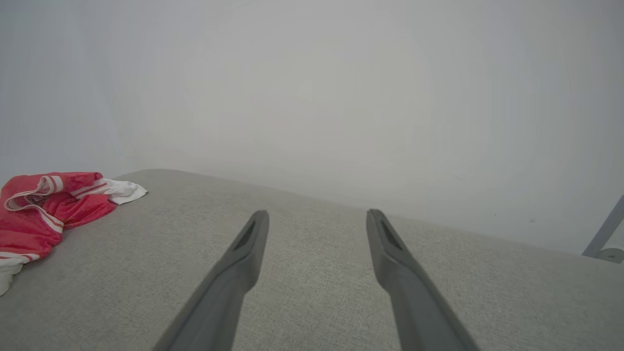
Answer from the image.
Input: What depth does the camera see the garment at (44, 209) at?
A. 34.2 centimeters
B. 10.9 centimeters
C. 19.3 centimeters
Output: A
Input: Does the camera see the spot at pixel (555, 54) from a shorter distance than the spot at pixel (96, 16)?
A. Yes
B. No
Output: A
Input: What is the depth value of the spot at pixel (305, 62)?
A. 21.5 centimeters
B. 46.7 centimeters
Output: B
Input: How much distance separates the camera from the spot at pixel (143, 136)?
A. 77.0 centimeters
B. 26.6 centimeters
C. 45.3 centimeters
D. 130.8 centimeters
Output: A
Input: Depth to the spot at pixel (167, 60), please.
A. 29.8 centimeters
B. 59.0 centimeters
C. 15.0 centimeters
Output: B
